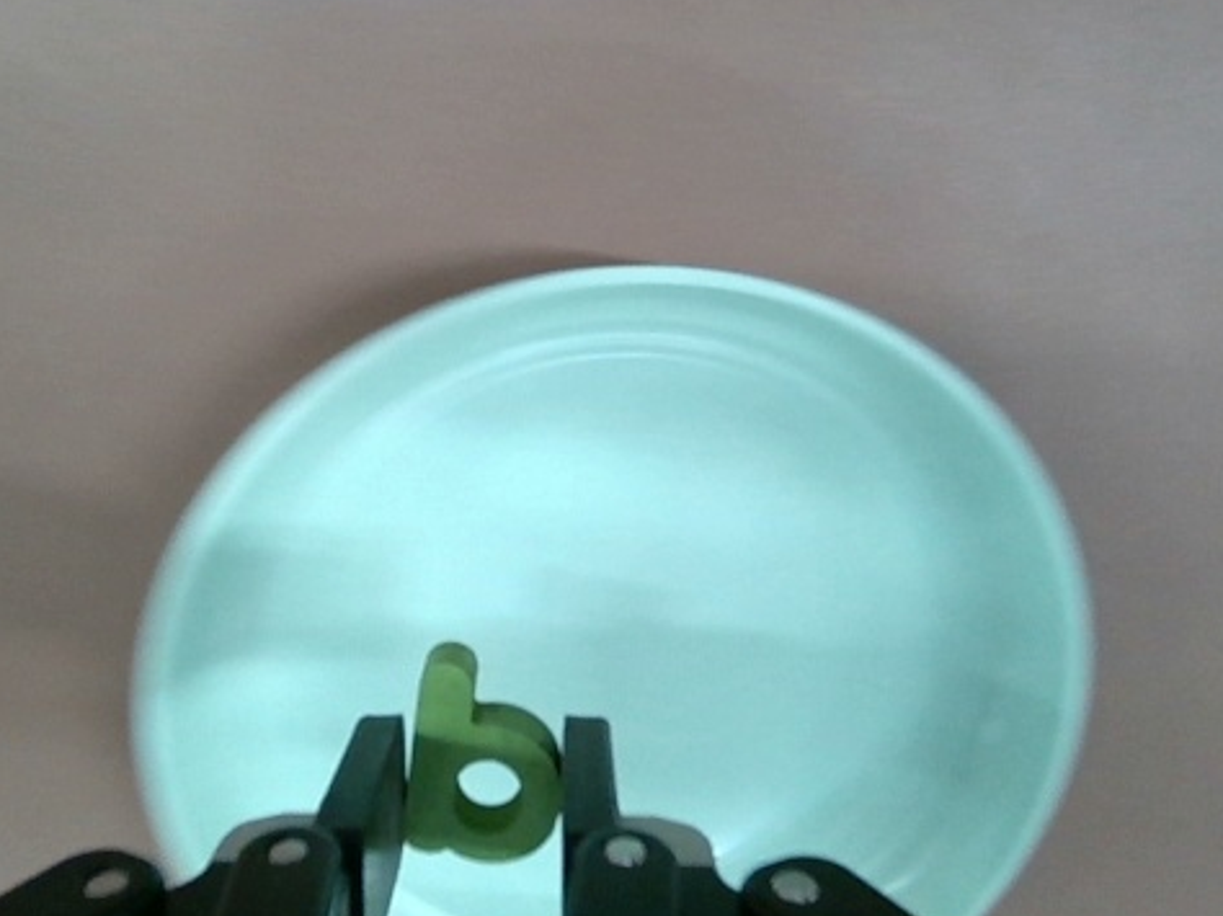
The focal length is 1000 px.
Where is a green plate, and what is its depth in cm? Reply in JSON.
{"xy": [710, 514], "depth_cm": 21.9}
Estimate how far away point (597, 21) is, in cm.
19.4
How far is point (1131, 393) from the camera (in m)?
0.227
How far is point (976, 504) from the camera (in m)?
0.211
